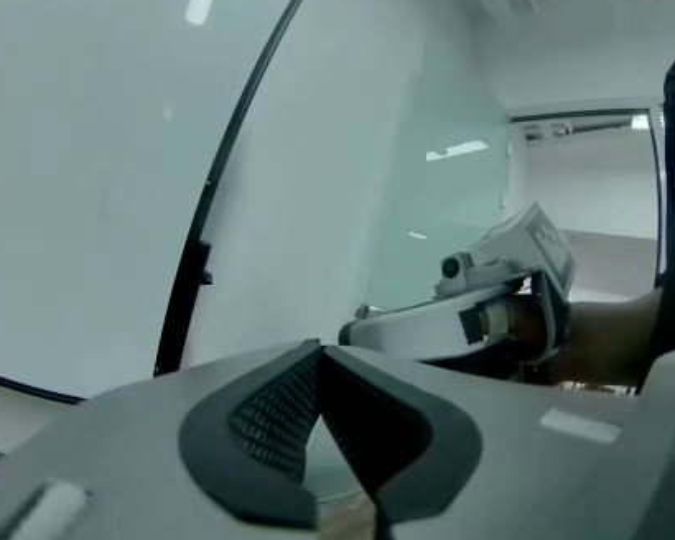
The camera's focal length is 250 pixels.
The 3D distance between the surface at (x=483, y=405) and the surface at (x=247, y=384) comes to 3 in.
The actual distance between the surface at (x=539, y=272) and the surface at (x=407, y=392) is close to 5 in.
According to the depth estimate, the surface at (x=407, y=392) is 3 in from the camera.
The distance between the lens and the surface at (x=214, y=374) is 3 in.
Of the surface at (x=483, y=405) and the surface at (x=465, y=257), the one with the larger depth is the surface at (x=465, y=257).
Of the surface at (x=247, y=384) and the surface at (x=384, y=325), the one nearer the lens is the surface at (x=247, y=384).
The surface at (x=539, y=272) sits 5 in from the camera.
